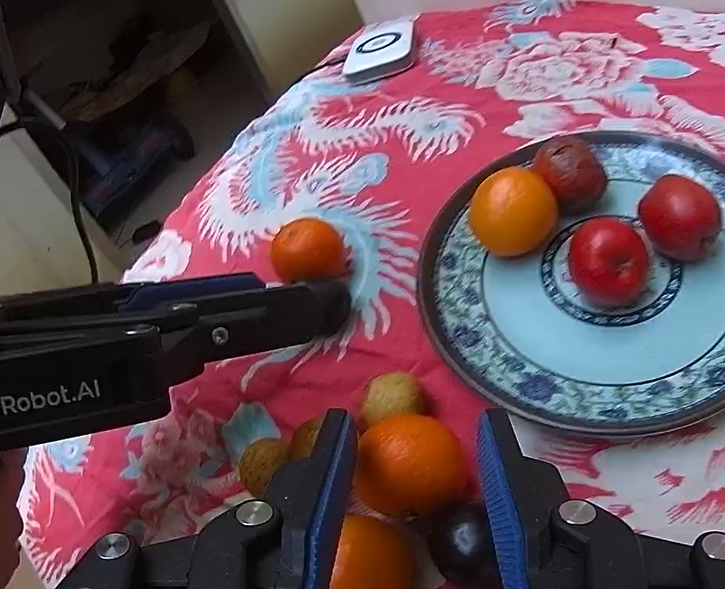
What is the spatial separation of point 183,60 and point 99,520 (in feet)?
9.453

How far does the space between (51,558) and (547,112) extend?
37.3 centimetres

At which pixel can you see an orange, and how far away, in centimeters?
(410, 462), 11.6 centimeters

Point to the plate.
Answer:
(715, 376)

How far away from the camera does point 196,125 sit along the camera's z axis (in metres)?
2.032

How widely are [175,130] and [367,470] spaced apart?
1941mm

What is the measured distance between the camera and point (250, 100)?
1.938 m

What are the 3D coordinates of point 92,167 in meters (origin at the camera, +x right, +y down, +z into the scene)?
(-1.197, -0.549, 1.813)

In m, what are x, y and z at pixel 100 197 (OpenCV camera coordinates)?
(-1.004, -0.363, 1.602)

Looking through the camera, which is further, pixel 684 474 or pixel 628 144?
pixel 628 144

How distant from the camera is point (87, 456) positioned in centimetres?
22.3

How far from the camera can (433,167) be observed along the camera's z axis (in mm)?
255

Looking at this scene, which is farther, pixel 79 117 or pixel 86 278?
pixel 79 117

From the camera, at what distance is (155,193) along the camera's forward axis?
1.733 meters

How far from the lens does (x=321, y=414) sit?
0.594 ft

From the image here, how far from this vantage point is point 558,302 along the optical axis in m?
0.166

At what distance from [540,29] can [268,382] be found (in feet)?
1.096

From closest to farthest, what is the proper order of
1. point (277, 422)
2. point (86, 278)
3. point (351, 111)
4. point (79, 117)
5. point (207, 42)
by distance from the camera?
1. point (277, 422)
2. point (351, 111)
3. point (86, 278)
4. point (79, 117)
5. point (207, 42)

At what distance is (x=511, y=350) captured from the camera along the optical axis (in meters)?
0.161
